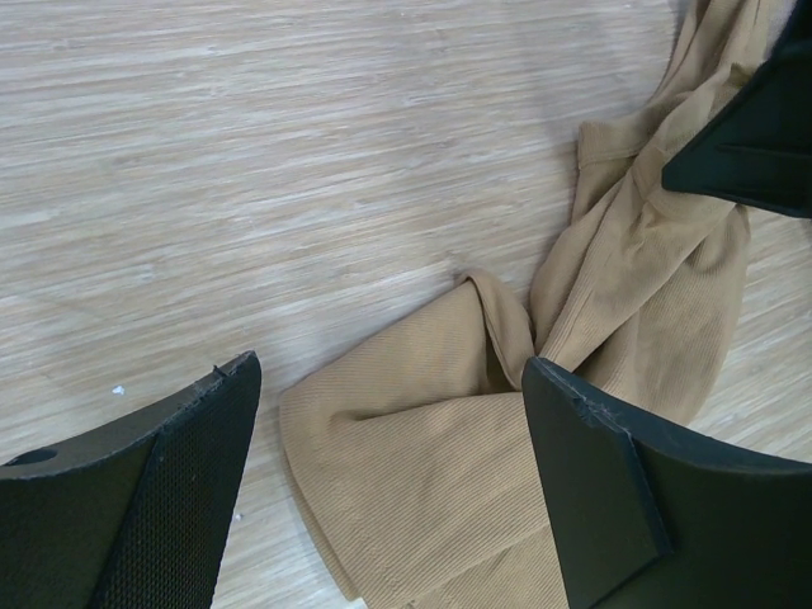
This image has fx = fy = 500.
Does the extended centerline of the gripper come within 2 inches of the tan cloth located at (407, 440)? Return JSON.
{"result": false}

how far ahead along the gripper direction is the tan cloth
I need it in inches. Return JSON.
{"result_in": 0.7}

